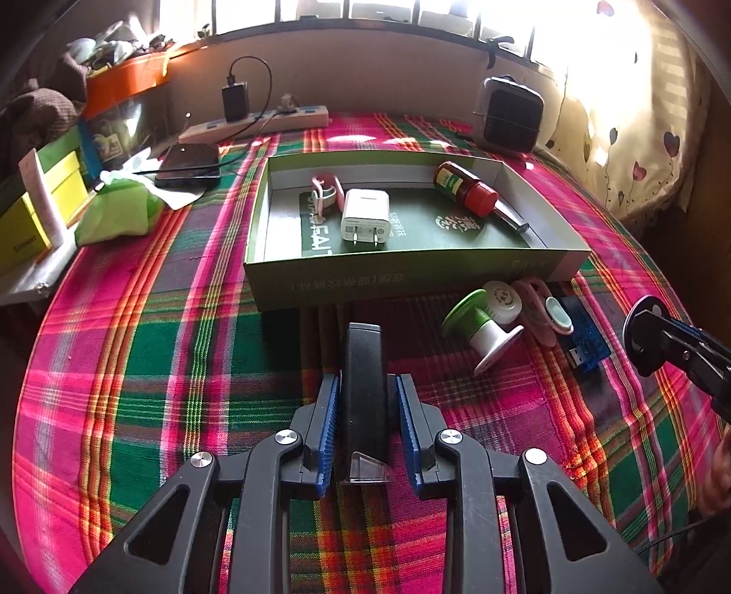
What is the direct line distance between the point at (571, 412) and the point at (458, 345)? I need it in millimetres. 83
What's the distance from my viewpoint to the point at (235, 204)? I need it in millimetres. 221
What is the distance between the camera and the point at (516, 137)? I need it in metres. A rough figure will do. 0.35
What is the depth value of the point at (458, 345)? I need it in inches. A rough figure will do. 6
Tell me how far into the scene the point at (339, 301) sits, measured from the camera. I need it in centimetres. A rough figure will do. 15
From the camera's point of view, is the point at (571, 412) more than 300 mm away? no
